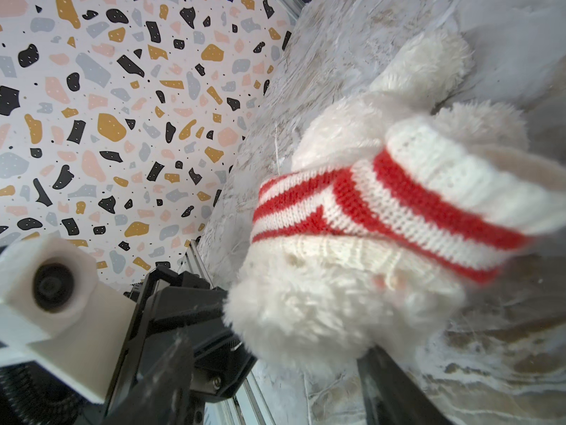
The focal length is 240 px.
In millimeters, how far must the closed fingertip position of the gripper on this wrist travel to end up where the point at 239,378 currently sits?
74

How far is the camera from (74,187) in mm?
573

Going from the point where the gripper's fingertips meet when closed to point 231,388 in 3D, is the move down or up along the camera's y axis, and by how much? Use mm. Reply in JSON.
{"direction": "down", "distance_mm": 52}

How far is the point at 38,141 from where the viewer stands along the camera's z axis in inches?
20.72

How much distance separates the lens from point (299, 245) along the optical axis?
100 millimetres

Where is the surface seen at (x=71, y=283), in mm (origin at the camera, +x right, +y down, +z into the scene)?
(-95, 30, 103)

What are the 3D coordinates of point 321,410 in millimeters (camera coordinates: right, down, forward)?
(35, 172, 225)

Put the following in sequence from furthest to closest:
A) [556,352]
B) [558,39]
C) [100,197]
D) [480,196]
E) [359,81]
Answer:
1. [100,197]
2. [359,81]
3. [558,39]
4. [556,352]
5. [480,196]

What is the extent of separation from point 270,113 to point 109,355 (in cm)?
54.8

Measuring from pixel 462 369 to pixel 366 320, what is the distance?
13.3 cm

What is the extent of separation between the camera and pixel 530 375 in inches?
5.54

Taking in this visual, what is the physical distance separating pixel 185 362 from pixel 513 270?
0.655 ft

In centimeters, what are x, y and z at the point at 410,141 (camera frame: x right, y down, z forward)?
(4.6, -2.4, 8.8)

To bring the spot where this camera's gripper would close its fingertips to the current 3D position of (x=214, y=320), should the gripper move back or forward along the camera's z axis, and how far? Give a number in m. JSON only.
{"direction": "forward", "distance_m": 0.031}

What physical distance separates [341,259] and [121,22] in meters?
0.75

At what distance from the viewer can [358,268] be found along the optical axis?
0.290 feet

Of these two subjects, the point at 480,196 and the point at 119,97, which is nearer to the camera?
the point at 480,196

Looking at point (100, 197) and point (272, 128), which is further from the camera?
point (100, 197)

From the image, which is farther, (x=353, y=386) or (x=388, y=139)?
(x=353, y=386)

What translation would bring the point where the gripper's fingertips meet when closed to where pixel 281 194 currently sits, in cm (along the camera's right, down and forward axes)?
(0.4, -5.8, 2.4)

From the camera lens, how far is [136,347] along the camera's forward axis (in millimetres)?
131

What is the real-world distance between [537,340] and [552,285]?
31mm

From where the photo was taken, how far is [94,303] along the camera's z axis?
12.3 centimetres

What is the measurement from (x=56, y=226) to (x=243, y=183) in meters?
0.48

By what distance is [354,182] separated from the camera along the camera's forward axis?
0.313 ft

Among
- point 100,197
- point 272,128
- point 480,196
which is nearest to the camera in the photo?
point 480,196

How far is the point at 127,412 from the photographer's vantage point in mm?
60
